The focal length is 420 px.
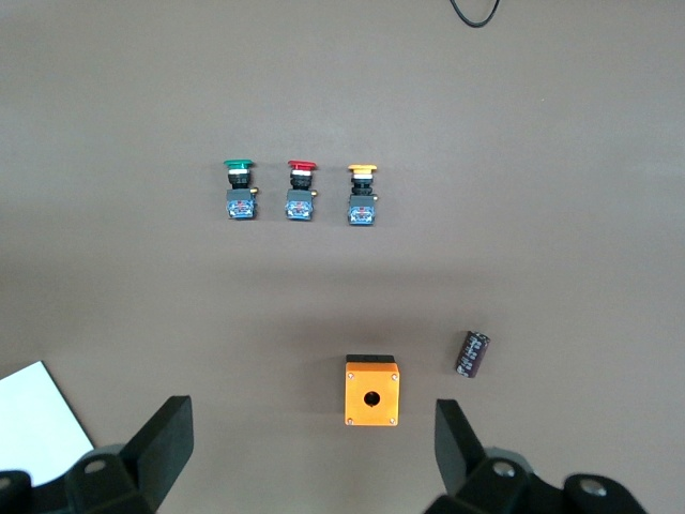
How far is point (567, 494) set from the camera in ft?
0.32

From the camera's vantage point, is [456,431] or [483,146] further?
[483,146]

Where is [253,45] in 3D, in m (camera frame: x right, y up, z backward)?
(-0.124, 0.287, -0.554)

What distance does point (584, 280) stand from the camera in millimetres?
600

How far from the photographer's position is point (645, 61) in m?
0.56

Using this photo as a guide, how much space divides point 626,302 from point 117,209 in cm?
75.1

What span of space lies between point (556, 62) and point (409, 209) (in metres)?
0.28

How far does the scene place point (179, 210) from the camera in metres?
0.59

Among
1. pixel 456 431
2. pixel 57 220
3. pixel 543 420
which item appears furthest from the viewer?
pixel 543 420

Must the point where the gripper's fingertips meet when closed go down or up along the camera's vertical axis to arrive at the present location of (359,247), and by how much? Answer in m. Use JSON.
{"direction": "up", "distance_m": 0.075}

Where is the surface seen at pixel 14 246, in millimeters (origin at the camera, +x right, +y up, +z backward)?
(-477, 17, -591)

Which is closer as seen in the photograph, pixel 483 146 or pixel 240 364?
pixel 483 146

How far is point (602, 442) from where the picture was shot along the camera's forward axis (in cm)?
63.6

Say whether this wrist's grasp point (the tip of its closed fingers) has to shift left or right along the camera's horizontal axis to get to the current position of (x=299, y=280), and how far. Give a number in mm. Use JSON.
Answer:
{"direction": "left", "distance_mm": 56}

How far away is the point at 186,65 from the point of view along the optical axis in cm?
55.8

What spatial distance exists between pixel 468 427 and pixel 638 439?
699 mm

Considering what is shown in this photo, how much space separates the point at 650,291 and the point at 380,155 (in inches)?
17.46

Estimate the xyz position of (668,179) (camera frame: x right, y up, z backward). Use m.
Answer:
(0.456, 0.112, -0.579)

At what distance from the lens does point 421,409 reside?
628 millimetres

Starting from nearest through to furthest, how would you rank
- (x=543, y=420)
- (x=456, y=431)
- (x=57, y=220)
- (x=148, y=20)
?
(x=456, y=431) < (x=148, y=20) < (x=57, y=220) < (x=543, y=420)

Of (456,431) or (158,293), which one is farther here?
(158,293)

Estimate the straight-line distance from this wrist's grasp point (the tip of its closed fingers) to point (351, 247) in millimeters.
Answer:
437

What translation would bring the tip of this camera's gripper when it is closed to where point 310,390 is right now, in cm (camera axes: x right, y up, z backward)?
(-4.1, -13.9, -46.0)

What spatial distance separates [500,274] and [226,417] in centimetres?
46.2

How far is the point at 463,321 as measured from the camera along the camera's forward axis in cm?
60.9

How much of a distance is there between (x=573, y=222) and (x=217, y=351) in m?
0.55

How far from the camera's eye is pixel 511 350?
2.019 ft
